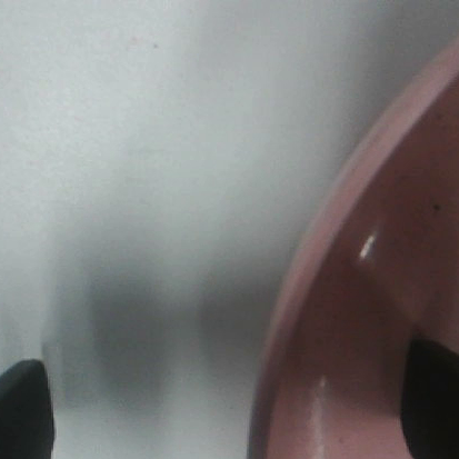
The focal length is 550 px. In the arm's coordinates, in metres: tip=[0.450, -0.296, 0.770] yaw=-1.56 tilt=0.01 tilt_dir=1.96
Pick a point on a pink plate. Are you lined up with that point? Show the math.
Pink plate: at (307, 322)
Where the gripper would land: (238, 404)
Error right in the picture ≈ 0.013 m
Error up in the picture ≈ 0.022 m
Picture right, in the arm's axes = (cos(yaw), sin(yaw)) = (cos(-1.56), sin(-1.56)) = (0.011, -1.000)
Picture up, in the arm's axes = (-sin(yaw), cos(yaw)) = (1.000, 0.011)
Move = error right * picture right + error up * picture up = 0.013 * (0.011, -1.000) + 0.022 * (1.000, 0.011) = (0.022, -0.013) m
Goal = tip + move = (0.450, -0.296) + (0.022, -0.013) = (0.472, -0.309) m
Length of the move = sqrt(0.022^2 + (-0.013)^2) = 0.026 m
Lined up (within 0.02 m)? 0.026 >= 0.02, so no
